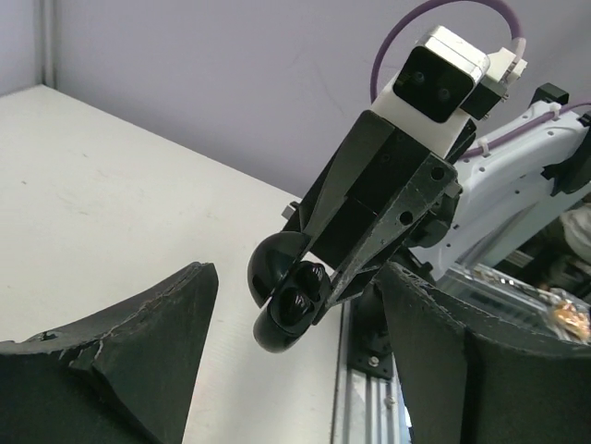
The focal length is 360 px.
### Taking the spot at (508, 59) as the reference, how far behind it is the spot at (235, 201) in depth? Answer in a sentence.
The extra depth of the spot at (235, 201) over the spot at (508, 59) is 46.9 cm.

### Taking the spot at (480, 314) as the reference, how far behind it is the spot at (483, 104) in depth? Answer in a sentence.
The extra depth of the spot at (483, 104) over the spot at (480, 314) is 12.5 cm.

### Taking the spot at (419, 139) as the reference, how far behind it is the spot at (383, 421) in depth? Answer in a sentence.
The extra depth of the spot at (383, 421) over the spot at (419, 139) is 22.8 cm.

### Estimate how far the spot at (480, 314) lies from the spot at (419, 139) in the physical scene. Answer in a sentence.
The distance separating the spot at (419, 139) and the spot at (480, 314) is roughly 16.4 cm.

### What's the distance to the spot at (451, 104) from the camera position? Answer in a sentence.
The range from the camera to the spot at (451, 104) is 21.6 cm.

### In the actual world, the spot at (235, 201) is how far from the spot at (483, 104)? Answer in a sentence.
In the real scene, the spot at (235, 201) and the spot at (483, 104) are separated by 52.6 cm, point to point.

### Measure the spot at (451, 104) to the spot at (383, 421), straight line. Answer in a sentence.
In the real scene, the spot at (451, 104) and the spot at (383, 421) are separated by 40.5 cm, point to point.

